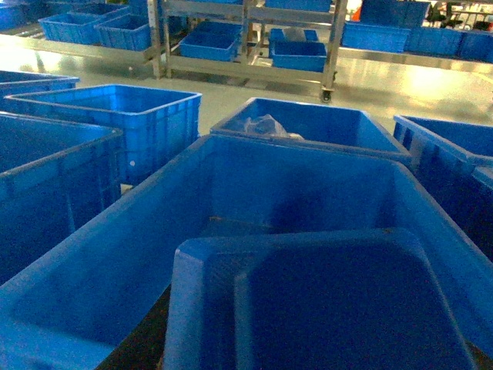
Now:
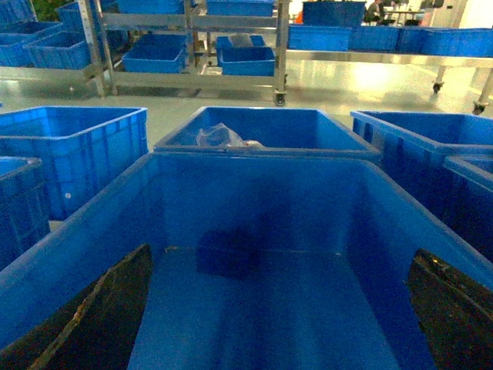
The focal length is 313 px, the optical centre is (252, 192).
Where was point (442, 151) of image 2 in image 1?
[473, 161]
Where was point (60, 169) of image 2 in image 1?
[129, 140]
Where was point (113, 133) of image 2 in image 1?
[173, 114]
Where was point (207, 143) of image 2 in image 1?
[254, 131]
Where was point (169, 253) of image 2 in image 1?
[213, 222]
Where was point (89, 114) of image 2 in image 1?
[150, 94]
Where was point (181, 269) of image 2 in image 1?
[222, 236]
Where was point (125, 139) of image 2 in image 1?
[182, 120]
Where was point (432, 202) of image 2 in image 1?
[457, 207]
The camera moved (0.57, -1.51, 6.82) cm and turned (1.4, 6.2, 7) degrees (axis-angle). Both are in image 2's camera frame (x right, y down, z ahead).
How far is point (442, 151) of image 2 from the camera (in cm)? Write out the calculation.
Same point in image 1: (473, 161)
Lens distortion: small
With the camera's turn undone = (473, 161) rotated by (-1.4, -6.2, -7) degrees = (421, 148)
Parallax in x = 421 - 442 = -21 px
Pixels from centre = 421 - 252 = 169 px
Depth = (focal length × move right - pixels from centre × move ahead) / parallax = (313 × 0.57 - 169 × 6.82) / (-21) = (178.41 - 1152.58) / (-21) = -974.17 / (-21) = 46.4 cm
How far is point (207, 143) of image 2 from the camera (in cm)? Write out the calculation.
Same point in image 1: (254, 131)
Lens distortion: small
With the camera's turn undone = (254, 131) rotated by (-1.4, -6.2, -7) degrees = (213, 141)
Parallax in x = 213 - 207 = 6 px, too small to triangulate
Depth ≈ 71.0 cm
